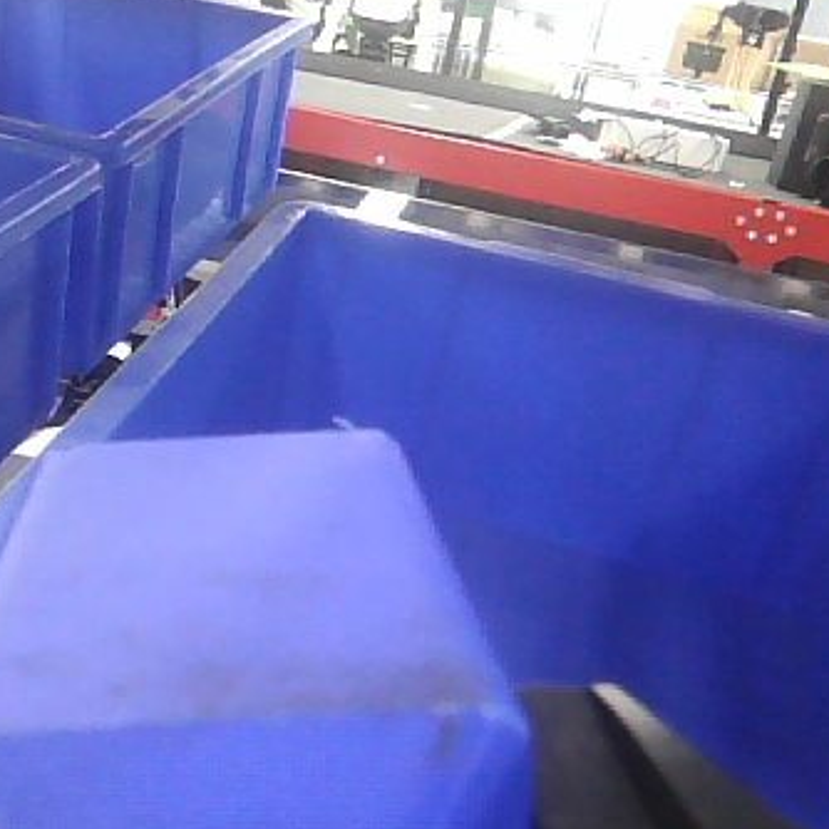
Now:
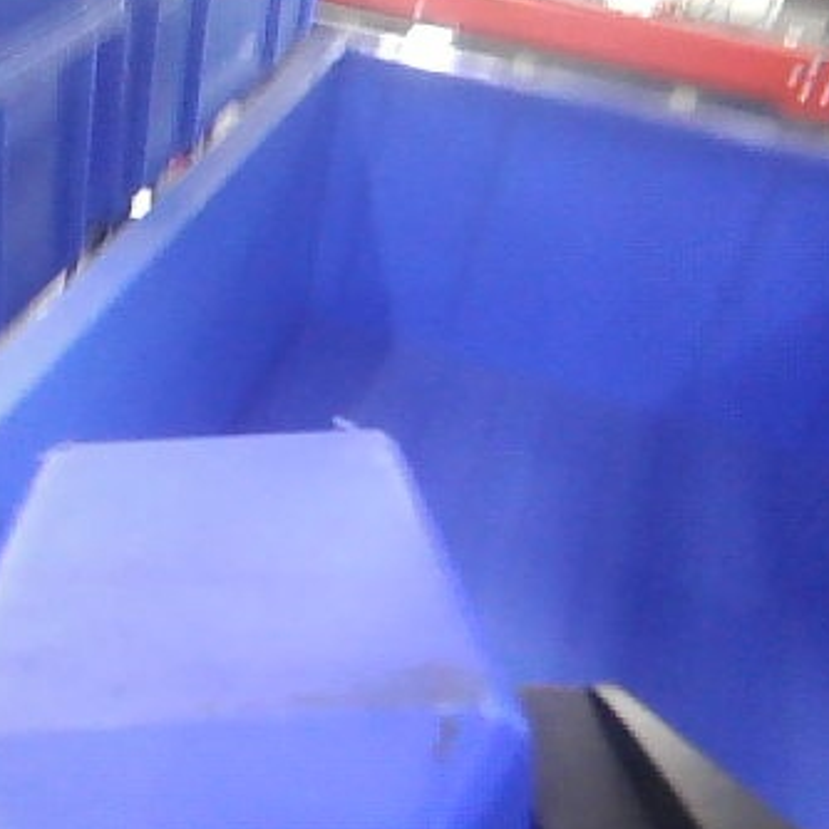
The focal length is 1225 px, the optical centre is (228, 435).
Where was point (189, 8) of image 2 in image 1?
[161, 167]
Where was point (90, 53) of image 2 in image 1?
[66, 212]
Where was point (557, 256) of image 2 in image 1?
[515, 404]
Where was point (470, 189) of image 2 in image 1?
[429, 341]
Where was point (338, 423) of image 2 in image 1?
hidden
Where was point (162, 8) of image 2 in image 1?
[135, 167]
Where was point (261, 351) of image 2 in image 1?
hidden
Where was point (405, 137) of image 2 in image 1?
[367, 293]
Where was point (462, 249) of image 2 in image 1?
[424, 397]
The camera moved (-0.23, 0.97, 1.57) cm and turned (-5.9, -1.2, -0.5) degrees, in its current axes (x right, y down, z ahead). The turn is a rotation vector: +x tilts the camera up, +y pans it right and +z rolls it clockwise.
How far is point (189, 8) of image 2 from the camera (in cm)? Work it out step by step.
In image 1: (161, 167)
Lens distortion: small
Without the rotation = (161, 167) rotated by (5.9, 1.2, 0.5) degrees = (188, 31)
Parallax in y = 31 - 8 = 23 px
Pixels from centre = 31 - 435 = -404 px
Depth = (focal length × move down - pixels from centre × move ahead) / parallax = (1225 × 0.97 - (-404) × 1.57) / 23 = (1188.25 - (-634.28)) / 23 = 1822.53 / 23 = 79.2 cm
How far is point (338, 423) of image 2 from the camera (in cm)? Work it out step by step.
In image 1: hidden, so can't triangulate
Depth by eye ≈ 65.3 cm
